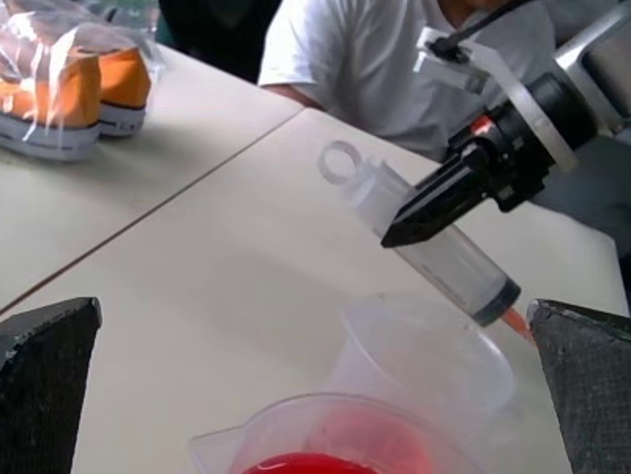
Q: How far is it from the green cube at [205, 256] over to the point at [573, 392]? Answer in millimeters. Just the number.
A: green cube not found
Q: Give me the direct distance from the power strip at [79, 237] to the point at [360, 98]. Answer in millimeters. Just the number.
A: no power strip in this image
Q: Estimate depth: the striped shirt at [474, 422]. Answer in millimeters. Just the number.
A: striped shirt not visible
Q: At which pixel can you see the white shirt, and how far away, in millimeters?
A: [382, 7], 936 millimetres
